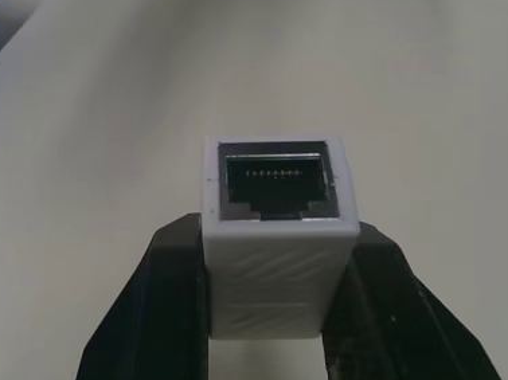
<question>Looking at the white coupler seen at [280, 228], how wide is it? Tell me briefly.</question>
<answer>2.1cm, roughly.</answer>
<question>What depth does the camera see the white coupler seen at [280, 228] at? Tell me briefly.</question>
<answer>Around 7.2cm.</answer>
